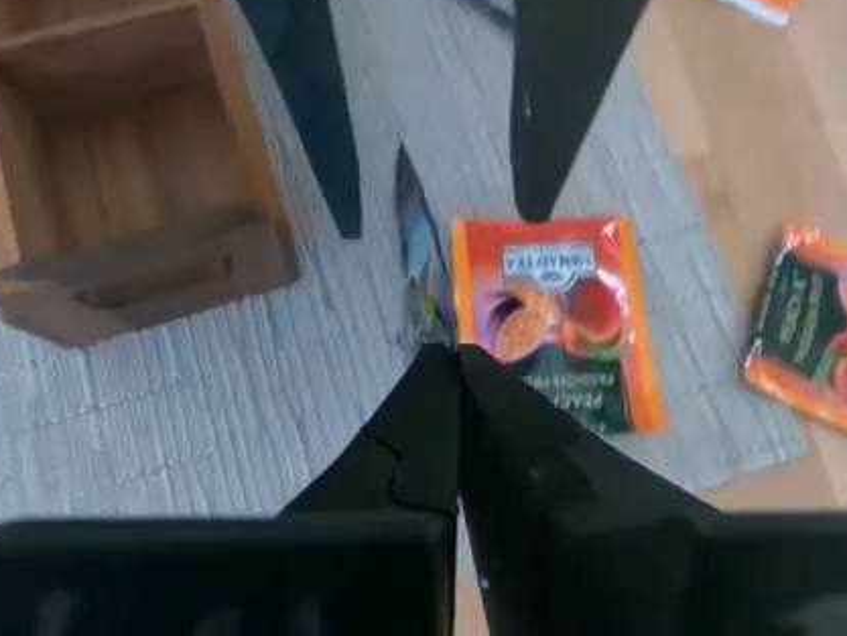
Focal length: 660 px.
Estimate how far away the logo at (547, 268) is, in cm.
23.0
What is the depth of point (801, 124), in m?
0.257
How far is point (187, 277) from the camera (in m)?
0.189
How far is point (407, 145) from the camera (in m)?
0.242
